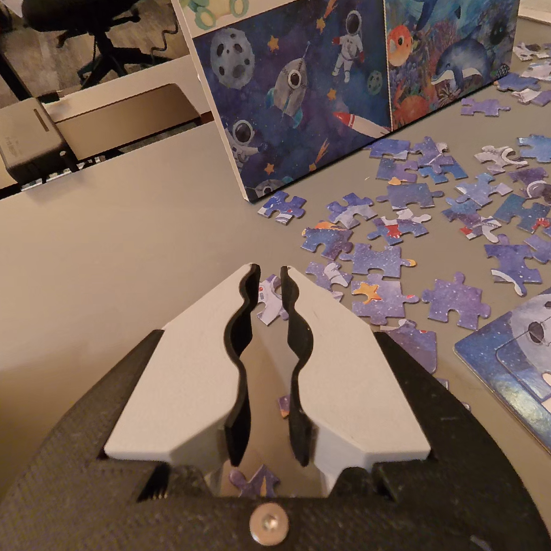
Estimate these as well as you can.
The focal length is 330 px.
**Question:** What distance separates the puzzle board seen at column 496, row 388 from the camera? Measure in cm. No need to be exact. Reply in plain English.
**Answer:** From the lens, the puzzle board seen at column 496, row 388 is about 17 cm away.

**Question:** What depth does the camera see the picture box seen at column 307, row 81 at? Measure in cm. No need to be exact. Reply in plain English.
**Answer:** The distance between the camera and the picture box seen at column 307, row 81 comes out to 26 cm.

**Question:** In this photo, does the grey table seen at column 75, row 270 lie less than 60 cm from the point the shot was taken from? Return a boolean.
**Answer:** True

**Question:** The surface at column 412, row 401 is how far from the camera? Measure in cm. No need to be exact. Reply in plain English.
**Answer:** The depth of the surface at column 412, row 401 is 7 cm.

**Question:** Is the surface at column 42, row 245 out past 15 cm from the camera? Return a boolean.
**Answer:** True

**Question:** What is the distance between the camera and the surface at column 50, row 381? Measure in cm. No need to be exact. Reply in plain English.
**Answer:** The camera is separated from the surface at column 50, row 381 by 20 cm.

**Question:** If you measured straight from the surface at column 182, row 81 to the picture box seen at column 307, row 81 with a ruler, what would you get? Measure in cm. No need to be exact. Reply in plain English.
**Answer:** The distance of the surface at column 182, row 81 from the picture box seen at column 307, row 81 is about 24 cm.

